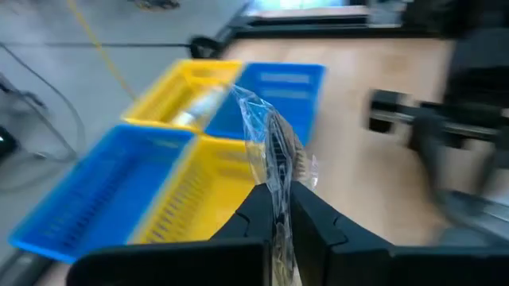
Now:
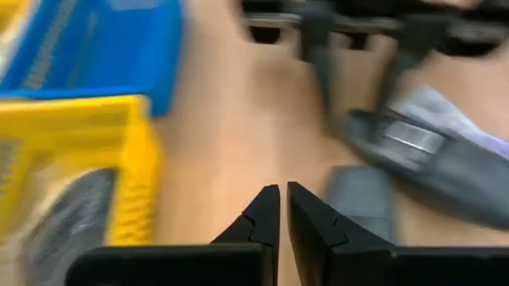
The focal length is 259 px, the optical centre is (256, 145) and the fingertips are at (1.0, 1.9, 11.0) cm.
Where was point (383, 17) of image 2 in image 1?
[483, 127]
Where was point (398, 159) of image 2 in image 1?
[498, 231]
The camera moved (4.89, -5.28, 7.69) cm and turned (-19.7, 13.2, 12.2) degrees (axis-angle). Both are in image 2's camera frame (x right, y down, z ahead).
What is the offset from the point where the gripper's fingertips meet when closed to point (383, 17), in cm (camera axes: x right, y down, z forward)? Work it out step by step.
Match in image 1: (483, 127)
Lens distortion: small, but the shift is too small to rely on once the turn is undone
Estimated depth ≈ 16.3 cm
Right of the camera ≈ 8.1 cm
Down from the camera ≈ -8.2 cm
Offset = (right, down, depth) - fingertips = (8.1, -8.2, 16.3) - (1.0, 1.9, 11.0) = (7.1, -10.1, 5.3) cm
If I closed now, would that point be between the fingertips? no
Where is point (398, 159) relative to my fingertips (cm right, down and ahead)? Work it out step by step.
Match in image 1: (498, 231)
Lens distortion: small
With the camera's turn undone = (498, 231) rotated by (19.7, -13.2, -12.2) degrees = (403, 96)
Parallax in y = 96 - 159 = -63 px
Pixels from centre = 96 - 145 = -49 px
Depth = (focal length * move down - pixels from centre * move ahead) / parallax = (259 * (-5.28) - (-49) * 7.69) / (-63) = (-1367.52 - (-376.81)) / (-63) = -990.71 / (-63) = 15.7 cm
Right of the camera = (x - centre x) * depth / focal length = (398 - 256) * 15.7 / 259 = 8.6 cm
Down from the camera = (y - centre y) * depth / focal length = (159 - 145) * 15.7 / 259 = 0.8 cm
Offset = (right, down, depth) - fingertips = (8.6, 0.8, 15.7) - (1.0, 1.9, 11.0) = (7.6, -1.1, 4.7) cm
If I closed now, would that point be between the fingertips? no
